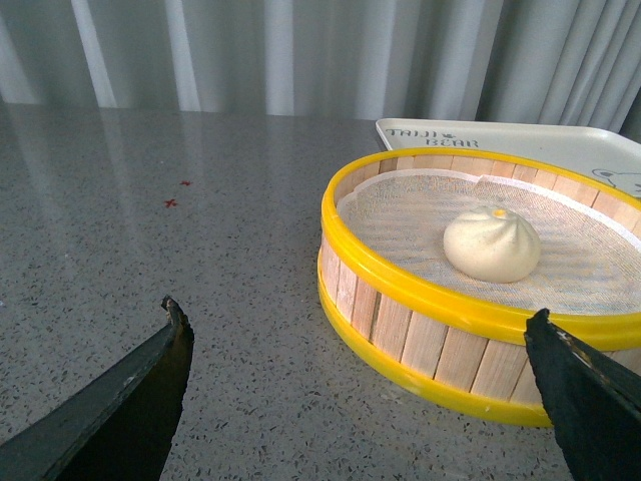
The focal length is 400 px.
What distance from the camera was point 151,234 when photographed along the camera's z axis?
33.7cm

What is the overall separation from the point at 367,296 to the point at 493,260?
0.296ft

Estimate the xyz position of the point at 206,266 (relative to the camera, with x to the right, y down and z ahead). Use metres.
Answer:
(-0.086, 0.015, 0.303)

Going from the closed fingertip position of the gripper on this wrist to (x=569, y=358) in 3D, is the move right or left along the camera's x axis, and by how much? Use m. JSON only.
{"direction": "right", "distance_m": 0.042}

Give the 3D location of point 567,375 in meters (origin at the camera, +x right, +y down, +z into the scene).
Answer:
(0.053, 0.027, 0.085)

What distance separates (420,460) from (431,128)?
570 mm

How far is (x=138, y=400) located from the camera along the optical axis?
72mm

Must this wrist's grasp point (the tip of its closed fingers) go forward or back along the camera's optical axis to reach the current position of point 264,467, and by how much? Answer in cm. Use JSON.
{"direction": "forward", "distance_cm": 7.5}

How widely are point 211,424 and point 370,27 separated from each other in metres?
0.618

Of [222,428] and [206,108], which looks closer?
[222,428]

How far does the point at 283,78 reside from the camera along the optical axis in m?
0.648

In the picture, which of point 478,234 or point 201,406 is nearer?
point 201,406

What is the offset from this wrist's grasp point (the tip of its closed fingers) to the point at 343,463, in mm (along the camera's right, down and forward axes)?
(0, 80, 78)

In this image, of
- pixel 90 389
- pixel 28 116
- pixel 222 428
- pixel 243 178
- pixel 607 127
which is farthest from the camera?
pixel 607 127

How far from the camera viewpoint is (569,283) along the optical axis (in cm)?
25.9

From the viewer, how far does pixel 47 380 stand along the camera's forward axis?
0.210 m

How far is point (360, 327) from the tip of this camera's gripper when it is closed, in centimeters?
12.7

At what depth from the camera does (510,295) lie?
0.245 meters

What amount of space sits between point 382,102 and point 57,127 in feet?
1.642

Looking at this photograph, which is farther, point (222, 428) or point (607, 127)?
point (607, 127)

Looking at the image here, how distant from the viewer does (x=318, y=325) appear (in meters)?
0.254

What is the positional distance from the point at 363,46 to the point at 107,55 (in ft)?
1.329

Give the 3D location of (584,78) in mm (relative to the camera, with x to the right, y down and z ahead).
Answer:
(435, -276, 651)

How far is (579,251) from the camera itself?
0.293 metres

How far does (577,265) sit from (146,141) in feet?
1.691

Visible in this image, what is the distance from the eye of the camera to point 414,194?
350 millimetres

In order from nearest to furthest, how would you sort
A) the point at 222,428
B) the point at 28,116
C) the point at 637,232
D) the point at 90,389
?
the point at 90,389 → the point at 222,428 → the point at 637,232 → the point at 28,116
